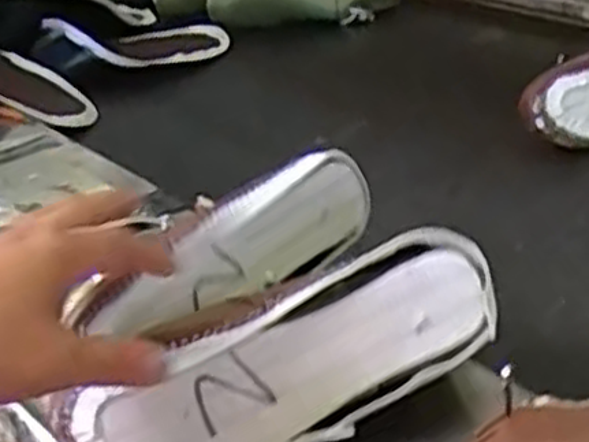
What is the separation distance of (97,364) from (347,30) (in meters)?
0.877

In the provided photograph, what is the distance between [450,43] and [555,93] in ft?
1.141

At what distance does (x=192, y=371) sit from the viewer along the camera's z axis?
493 mm

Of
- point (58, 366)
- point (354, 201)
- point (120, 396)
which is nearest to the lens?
point (58, 366)

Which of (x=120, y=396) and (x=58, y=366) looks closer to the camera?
(x=58, y=366)

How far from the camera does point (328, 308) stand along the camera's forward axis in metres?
0.507

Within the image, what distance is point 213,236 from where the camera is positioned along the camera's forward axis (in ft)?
1.903

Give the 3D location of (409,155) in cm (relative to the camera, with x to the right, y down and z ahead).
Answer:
(11.0, -6.3, 90.8)

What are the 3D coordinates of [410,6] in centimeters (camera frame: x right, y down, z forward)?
(15.2, -28.1, 123.9)

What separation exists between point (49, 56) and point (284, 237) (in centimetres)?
58.8

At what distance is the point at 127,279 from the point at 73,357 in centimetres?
13.7

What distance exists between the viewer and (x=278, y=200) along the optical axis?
0.606 m

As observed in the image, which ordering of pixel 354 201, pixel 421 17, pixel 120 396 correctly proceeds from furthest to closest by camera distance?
pixel 421 17, pixel 354 201, pixel 120 396

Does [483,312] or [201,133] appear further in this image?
[201,133]

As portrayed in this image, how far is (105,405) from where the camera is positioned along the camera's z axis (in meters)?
0.504

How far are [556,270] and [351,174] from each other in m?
0.193

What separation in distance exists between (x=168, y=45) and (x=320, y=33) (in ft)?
0.667

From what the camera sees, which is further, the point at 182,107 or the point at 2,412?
the point at 182,107

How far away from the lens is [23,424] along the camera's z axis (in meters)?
0.572

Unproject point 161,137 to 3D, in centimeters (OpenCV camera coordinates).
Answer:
(-14.8, -9.3, 106.6)

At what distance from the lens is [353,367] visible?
1.670 feet

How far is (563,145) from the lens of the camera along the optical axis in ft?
2.864

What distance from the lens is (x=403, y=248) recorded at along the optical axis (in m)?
0.514
